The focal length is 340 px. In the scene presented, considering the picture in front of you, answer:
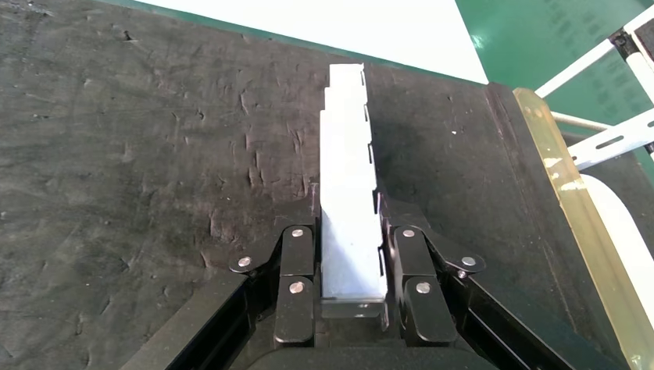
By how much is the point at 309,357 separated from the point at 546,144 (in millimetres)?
280

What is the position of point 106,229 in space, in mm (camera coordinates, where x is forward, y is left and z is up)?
(131, 86, -18)

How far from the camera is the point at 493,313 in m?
0.091

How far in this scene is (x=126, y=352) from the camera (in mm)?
116

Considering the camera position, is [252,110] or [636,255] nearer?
[252,110]

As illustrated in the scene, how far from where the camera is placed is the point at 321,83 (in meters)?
0.212

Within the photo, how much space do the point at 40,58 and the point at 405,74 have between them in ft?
0.696

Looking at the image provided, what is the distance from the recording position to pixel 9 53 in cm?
14.4

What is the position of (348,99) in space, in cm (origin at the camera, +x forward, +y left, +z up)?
(17.6, -1.1, 4.4)

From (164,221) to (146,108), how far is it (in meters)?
0.057

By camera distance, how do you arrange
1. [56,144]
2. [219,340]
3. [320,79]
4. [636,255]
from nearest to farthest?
1. [219,340]
2. [56,144]
3. [320,79]
4. [636,255]

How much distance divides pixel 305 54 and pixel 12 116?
0.150 meters

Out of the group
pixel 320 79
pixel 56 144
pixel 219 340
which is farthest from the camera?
pixel 320 79

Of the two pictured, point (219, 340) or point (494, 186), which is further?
point (494, 186)

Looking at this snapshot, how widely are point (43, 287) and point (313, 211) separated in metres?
0.098

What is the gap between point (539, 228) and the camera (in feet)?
0.769

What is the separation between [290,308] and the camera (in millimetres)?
86

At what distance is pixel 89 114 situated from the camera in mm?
147

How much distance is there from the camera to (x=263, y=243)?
116 mm

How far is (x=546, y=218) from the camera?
0.786ft

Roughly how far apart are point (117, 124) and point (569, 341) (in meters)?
0.177

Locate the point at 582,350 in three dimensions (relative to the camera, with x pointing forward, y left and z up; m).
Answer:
(0.075, -0.057, -0.037)
